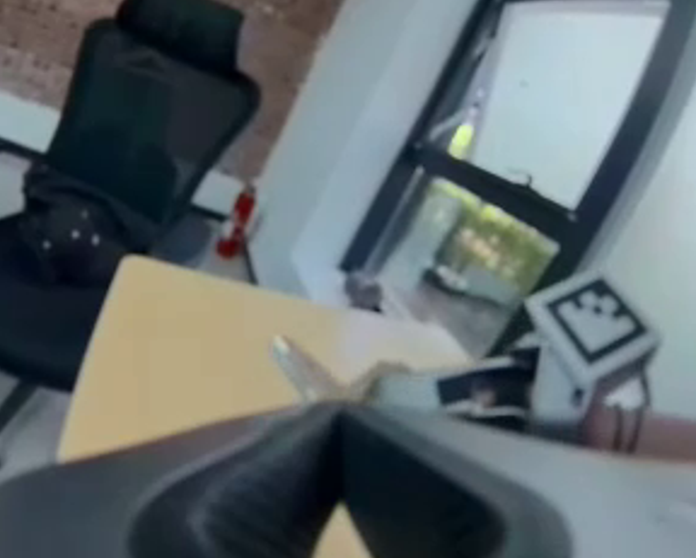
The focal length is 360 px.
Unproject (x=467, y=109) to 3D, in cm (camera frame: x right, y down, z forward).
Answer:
(54.0, -73.9, 146.4)

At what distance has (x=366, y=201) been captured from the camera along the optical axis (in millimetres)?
1654

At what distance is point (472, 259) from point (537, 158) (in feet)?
1.506

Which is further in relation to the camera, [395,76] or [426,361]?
[395,76]

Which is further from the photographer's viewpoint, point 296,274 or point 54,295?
point 296,274

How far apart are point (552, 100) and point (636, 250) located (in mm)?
633

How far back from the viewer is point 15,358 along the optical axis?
20.93 inches

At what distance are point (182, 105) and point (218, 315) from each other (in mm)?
655

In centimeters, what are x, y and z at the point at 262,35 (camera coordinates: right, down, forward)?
(-56.5, -159.9, 202.8)

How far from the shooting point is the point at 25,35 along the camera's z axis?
1.440 m

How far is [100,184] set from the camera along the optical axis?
82.5 cm

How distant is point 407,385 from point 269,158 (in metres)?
2.524

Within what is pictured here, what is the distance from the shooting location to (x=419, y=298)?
161.2cm

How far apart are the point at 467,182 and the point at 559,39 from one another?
26.52 inches

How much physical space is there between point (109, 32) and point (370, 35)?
1285 millimetres

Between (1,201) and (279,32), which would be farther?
(279,32)

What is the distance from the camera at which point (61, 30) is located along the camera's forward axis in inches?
59.99

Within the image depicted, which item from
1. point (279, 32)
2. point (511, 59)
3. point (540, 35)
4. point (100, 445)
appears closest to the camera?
point (100, 445)

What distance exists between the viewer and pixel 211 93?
32.34 inches

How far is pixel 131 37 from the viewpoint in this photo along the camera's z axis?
72.9 cm

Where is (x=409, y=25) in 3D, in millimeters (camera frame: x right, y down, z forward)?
(269, -1052, 1289)

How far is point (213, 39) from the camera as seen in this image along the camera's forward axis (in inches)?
29.55

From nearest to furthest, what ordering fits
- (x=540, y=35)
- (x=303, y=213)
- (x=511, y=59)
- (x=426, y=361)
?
(x=426, y=361) → (x=540, y=35) → (x=511, y=59) → (x=303, y=213)
